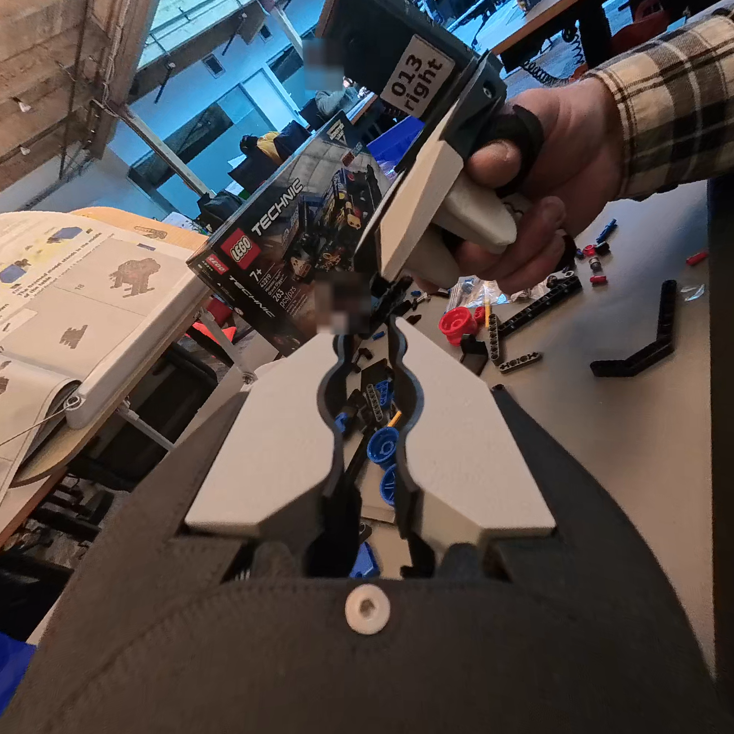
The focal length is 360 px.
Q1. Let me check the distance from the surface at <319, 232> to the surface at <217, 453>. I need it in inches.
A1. Best guess: 14.6 inches.

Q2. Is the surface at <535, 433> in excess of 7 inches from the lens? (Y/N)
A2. N

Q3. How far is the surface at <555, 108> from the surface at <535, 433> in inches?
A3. I get 7.6 inches.

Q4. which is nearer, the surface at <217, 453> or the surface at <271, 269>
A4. It looks like the surface at <217, 453> is nearer.

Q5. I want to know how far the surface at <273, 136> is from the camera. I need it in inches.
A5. The camera is 141.7 inches from the surface at <273, 136>.

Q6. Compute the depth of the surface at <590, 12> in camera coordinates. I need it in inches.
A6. It's roughly 46.7 inches from the lens.

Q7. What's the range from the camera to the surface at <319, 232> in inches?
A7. That's 16.0 inches.

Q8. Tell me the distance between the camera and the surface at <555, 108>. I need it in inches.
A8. Approximately 7.3 inches.

